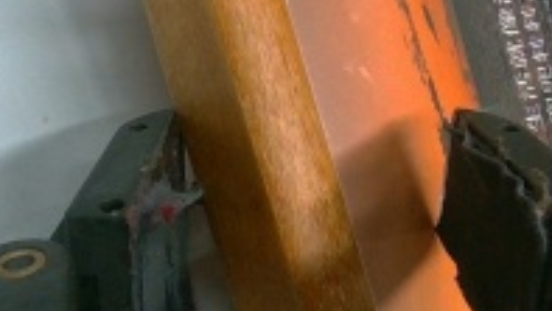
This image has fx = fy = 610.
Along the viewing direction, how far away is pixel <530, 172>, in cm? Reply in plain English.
Roughly 7.9 cm.
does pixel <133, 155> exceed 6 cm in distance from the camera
Yes
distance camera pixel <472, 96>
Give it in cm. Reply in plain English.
Somewhere near 11.9 cm.
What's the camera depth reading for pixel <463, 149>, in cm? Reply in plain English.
Roughly 8.9 cm from the viewpoint.
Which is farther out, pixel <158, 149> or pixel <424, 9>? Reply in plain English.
Pixel <424, 9> sits farther back.
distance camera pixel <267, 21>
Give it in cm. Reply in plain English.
The depth is 7.5 cm.
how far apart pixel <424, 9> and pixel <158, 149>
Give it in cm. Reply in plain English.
Around 6.2 cm.
